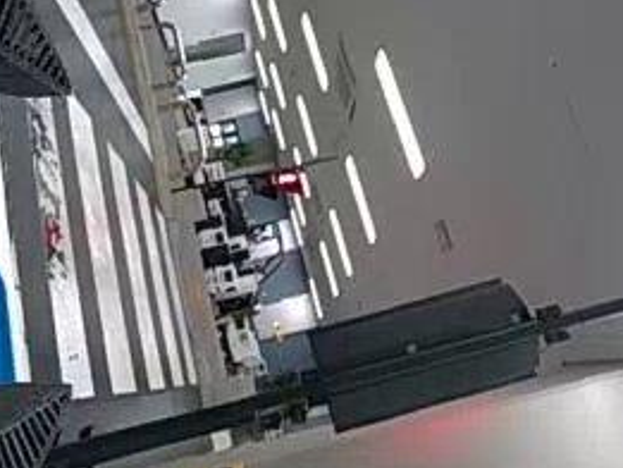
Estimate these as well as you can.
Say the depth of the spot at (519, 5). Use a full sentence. In camera coordinates, the spot at (519, 5) has a depth of 2.89 metres.
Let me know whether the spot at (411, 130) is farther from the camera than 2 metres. yes
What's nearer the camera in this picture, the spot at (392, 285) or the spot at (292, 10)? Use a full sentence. Comparing how far the spot at (392, 285) and the spot at (292, 10) are from the camera, the nearer is the spot at (392, 285).
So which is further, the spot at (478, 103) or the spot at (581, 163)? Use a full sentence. Looking at the spot at (478, 103) and the spot at (581, 163), the one further back is the spot at (478, 103).
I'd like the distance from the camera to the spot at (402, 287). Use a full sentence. The distance from the camera to the spot at (402, 287) is 6.17 metres.
